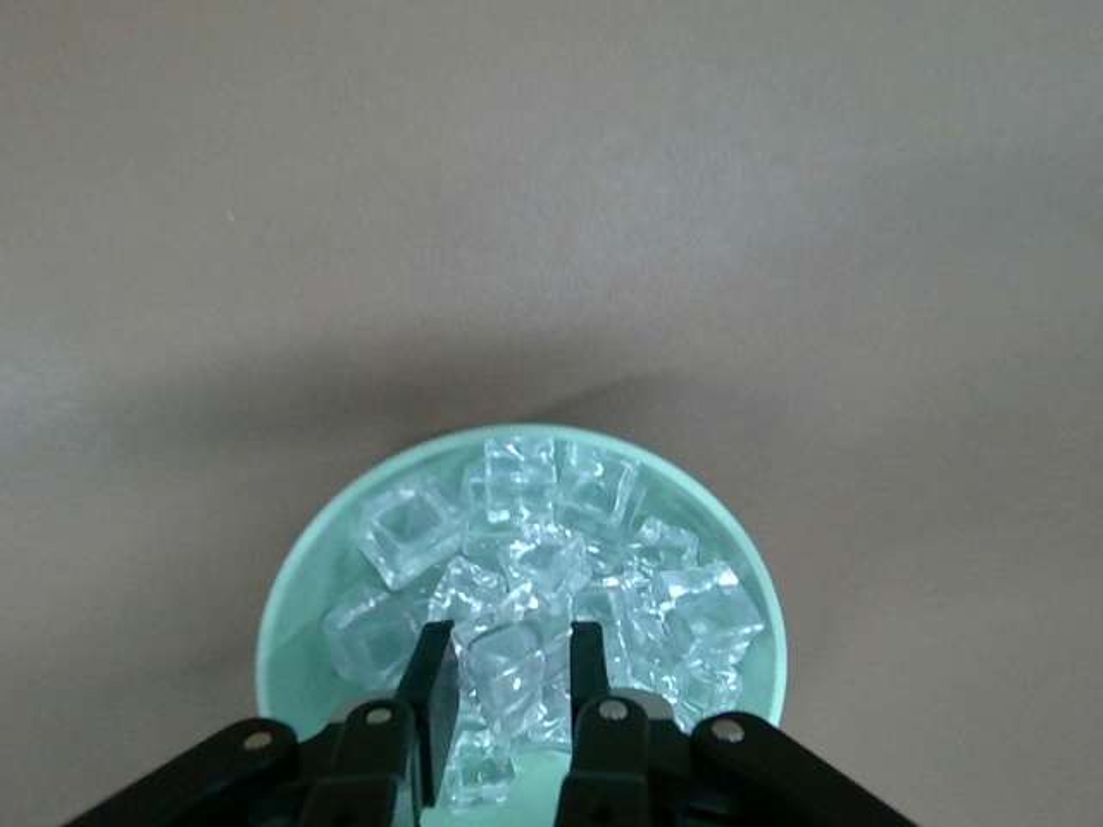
Prompt: Quick one: depth of the ice at column 407, row 529?
Response: About 18.2 cm

Prompt: Quick one: depth of the green bowl at column 300, row 690?
Response: About 17.8 cm

Prompt: How wide do my fingers need to spread to hold the ice at column 407, row 529?
Response: About 2.9 cm

